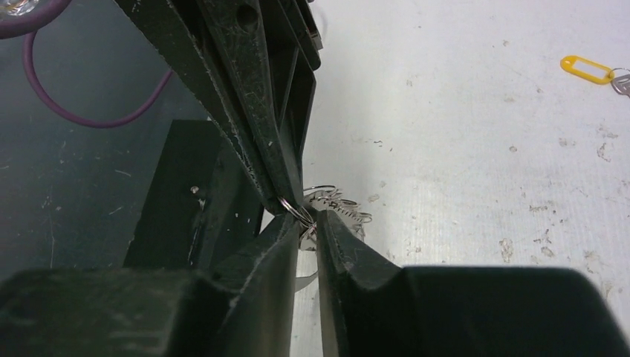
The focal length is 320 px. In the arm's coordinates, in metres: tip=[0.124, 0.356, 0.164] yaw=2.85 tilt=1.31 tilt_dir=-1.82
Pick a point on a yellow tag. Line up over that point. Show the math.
Yellow tag: pixel (576, 65)
Going straight down, the gripper lands at: (307, 219)
Error right in the image ≈ 0.263 m
Error up in the image ≈ 0.207 m
Image right, in the arm's axes = (cos(yaw), sin(yaw)) = (cos(2.85), sin(2.85)) = (-0.958, 0.287)
Image up, in the arm's axes = (-sin(yaw), cos(yaw)) = (-0.287, -0.958)
Move = error right × image right + error up × image up = 0.263 × (-0.958, 0.287) + 0.207 × (-0.287, -0.958) = (-0.311, -0.123) m
New position = tip + move = (0.124, 0.356) + (-0.311, -0.123) = (-0.187, 0.233) m
Distance to move = √((-0.311)² + (-0.123)²) = 0.334 m
Lined up before moving (within 0.02 m)? 0.334 ≥ 0.02, so no
